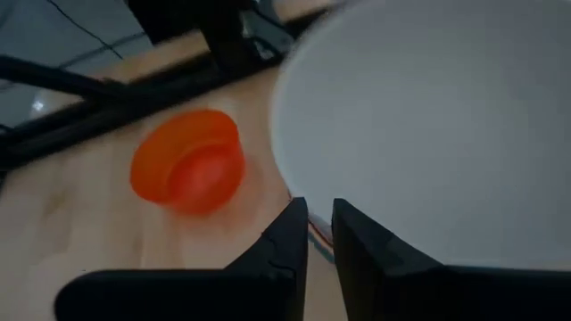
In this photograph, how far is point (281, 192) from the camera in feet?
0.99

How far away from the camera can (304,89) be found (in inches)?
6.49

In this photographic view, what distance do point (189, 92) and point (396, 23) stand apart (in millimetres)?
321

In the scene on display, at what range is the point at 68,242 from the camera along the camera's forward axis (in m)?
0.33

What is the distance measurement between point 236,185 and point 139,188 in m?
0.10

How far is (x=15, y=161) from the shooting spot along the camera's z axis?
16.52 inches

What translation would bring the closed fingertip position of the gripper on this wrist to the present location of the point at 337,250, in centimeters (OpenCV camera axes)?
(0.6, 1.0, -1.6)

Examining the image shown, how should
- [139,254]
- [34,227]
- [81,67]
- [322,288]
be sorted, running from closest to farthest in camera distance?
1. [322,288]
2. [139,254]
3. [34,227]
4. [81,67]

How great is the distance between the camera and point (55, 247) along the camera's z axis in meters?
0.33

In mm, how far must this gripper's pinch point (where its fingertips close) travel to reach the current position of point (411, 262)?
51

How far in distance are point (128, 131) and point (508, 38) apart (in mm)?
441

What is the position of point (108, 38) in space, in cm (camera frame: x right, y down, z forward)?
(-134.9, -92.8, 216.2)

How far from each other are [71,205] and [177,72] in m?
0.24

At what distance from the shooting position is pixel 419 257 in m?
0.06

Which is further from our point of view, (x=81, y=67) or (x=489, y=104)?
(x=81, y=67)

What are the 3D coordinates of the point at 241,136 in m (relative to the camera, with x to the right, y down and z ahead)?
(-0.057, -0.031, 0.362)

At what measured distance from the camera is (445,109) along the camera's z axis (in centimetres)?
18.2

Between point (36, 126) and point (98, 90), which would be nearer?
point (98, 90)

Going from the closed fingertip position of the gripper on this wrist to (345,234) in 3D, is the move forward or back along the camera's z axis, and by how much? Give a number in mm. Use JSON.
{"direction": "back", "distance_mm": 26}

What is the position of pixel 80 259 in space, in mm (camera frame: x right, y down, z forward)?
(-224, 106, 311)

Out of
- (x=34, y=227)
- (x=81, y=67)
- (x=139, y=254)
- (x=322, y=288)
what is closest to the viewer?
(x=322, y=288)

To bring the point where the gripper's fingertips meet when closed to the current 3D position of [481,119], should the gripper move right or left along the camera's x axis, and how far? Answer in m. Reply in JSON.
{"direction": "right", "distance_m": 0.107}

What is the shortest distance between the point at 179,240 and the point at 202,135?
0.12m

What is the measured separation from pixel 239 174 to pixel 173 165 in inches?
3.61

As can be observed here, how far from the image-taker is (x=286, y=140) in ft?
0.48

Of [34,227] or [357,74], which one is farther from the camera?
[34,227]

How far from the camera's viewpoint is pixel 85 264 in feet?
1.00
